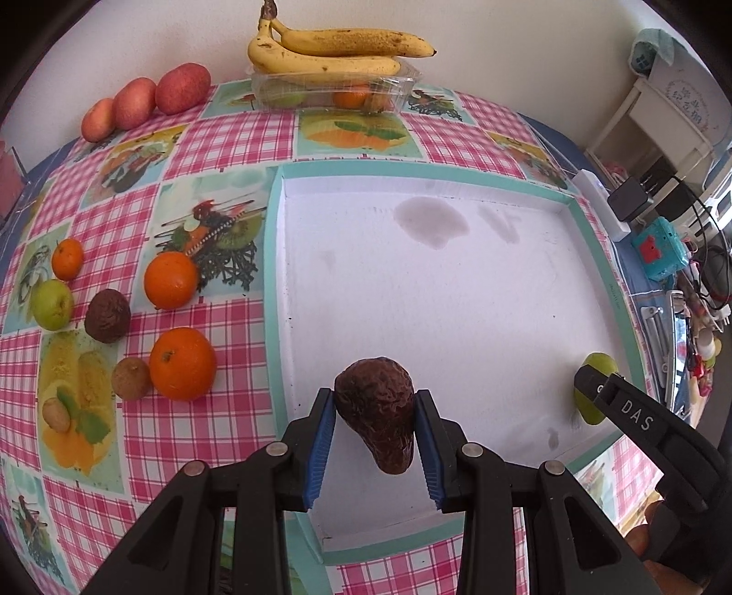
If the arm was aimed at the dark wrinkled avocado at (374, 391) but stopped at the green fruit at (600, 362), on which side of its target did it miss, right or left? Answer in JSON.
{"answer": "right"}
In this photo, which edge of the small round brown fruit at (131, 375) faces toward the dark wrinkled avocado: right or left? Answer in JSON.
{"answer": "right"}
Does moving the small round brown fruit at (131, 375) a short way to the right in the image take it farther from the green fruit at (600, 362)? Answer in JSON.
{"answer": "no"}
If someone said the dark wrinkled avocado is farther from the camera than the green fruit at (600, 362), would they be wrong or right? Answer in JSON.
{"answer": "wrong"}
By the rule that equal-sized things look smaller with distance, which of two equal-sized objects at these positions would seem largest, the green fruit at (600, 362) or the dark wrinkled avocado? Answer in JSON.
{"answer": "the dark wrinkled avocado"}
